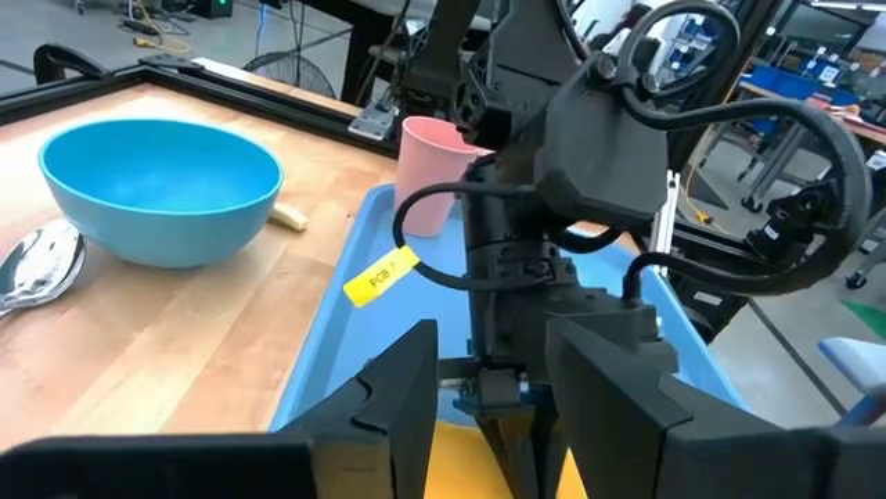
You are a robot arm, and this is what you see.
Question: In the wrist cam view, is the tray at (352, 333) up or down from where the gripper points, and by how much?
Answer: 11.9 cm down.

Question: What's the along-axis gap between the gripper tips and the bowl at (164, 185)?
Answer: 28.1 cm.

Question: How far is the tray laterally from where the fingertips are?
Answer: 8.3 cm to the left.

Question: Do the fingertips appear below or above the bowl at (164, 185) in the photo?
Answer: Below.

